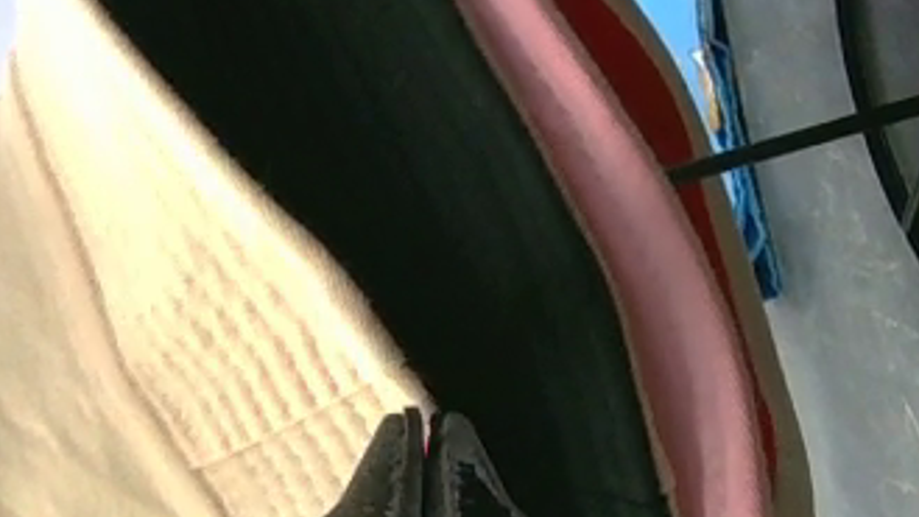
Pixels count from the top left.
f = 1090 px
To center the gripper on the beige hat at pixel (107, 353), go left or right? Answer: Left
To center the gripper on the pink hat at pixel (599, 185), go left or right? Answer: Right
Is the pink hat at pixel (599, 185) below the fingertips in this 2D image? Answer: No
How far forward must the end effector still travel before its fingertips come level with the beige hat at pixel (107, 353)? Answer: Roughly 4.3 cm
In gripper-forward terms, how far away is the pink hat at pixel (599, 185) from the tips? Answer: Roughly 2.4 cm
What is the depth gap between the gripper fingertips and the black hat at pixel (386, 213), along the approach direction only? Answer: Roughly 3.5 cm
